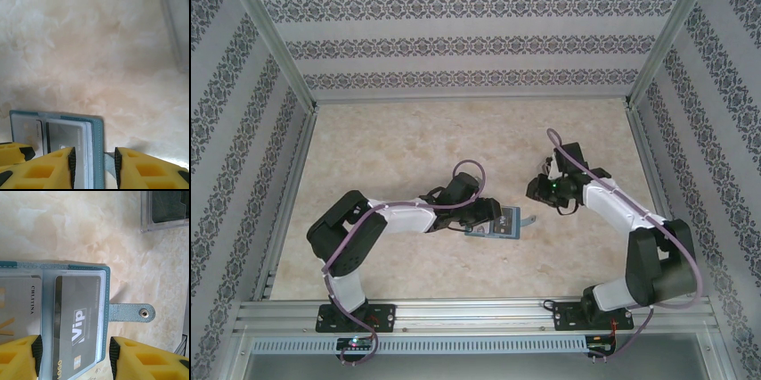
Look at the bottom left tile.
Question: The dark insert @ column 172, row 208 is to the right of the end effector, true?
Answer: yes

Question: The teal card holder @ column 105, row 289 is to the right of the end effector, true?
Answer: yes

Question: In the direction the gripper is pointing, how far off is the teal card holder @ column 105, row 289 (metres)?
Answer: approx. 0.071 metres

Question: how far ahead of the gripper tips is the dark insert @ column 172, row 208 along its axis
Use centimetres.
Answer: approx. 15.0 centimetres

